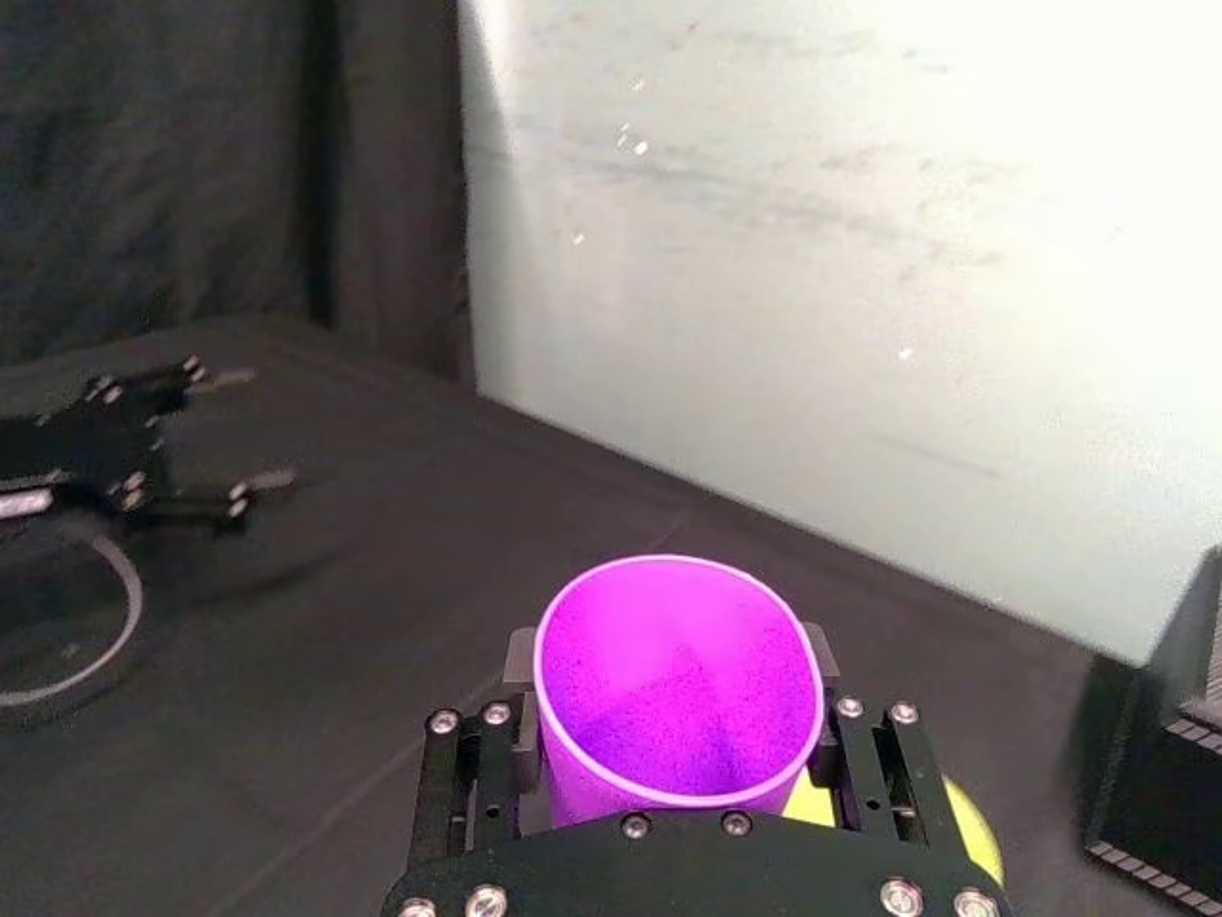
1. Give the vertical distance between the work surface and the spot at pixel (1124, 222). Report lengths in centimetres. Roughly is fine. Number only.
18
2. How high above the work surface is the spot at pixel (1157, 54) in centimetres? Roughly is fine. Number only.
29
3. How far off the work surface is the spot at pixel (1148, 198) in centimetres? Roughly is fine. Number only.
20
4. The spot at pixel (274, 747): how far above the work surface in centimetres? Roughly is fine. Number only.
0
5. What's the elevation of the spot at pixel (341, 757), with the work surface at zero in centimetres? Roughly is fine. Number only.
0
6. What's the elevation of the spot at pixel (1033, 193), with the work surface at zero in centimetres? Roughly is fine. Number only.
19
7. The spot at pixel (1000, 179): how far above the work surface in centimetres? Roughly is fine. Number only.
20
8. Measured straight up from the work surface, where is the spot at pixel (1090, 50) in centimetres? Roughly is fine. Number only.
29
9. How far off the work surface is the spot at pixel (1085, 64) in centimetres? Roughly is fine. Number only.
28
